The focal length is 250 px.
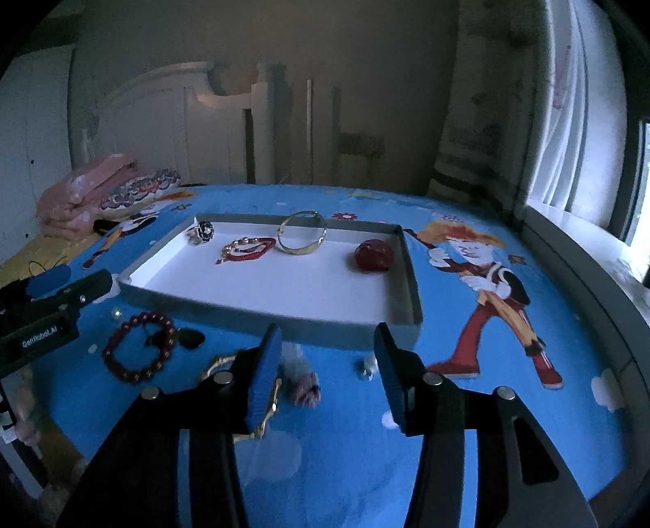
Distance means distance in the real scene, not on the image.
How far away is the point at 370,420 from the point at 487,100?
0.759 m

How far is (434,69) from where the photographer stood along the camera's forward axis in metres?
0.678

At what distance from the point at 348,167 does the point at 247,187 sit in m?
0.546

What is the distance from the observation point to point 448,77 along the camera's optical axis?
0.678 meters

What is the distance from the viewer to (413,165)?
35.55 inches

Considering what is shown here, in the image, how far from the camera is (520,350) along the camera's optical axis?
174 millimetres

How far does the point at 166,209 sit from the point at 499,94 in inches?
33.84

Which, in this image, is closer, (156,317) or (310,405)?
(310,405)

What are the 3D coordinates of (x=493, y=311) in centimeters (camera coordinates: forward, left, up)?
(22.1, -17.8, -4.9)

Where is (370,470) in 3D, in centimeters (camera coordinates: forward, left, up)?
(10.9, -2.6, -12.0)

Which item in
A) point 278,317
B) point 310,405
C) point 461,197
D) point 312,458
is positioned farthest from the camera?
point 461,197

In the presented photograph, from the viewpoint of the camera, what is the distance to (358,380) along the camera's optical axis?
165 mm

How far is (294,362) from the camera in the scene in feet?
0.538

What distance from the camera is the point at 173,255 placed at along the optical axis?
0.969 ft

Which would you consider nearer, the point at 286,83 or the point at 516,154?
the point at 516,154

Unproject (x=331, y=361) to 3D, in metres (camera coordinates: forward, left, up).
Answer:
(0.180, -0.005, -0.073)

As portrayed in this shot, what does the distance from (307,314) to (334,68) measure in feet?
3.155

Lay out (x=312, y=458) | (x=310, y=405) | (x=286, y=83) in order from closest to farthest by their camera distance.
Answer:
(x=312, y=458) < (x=310, y=405) < (x=286, y=83)

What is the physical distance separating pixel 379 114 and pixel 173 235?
857 mm

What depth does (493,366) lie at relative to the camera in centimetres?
16.4

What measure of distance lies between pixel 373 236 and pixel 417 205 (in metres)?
0.222

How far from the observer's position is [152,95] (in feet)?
2.701

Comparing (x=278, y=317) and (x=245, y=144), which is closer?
(x=278, y=317)
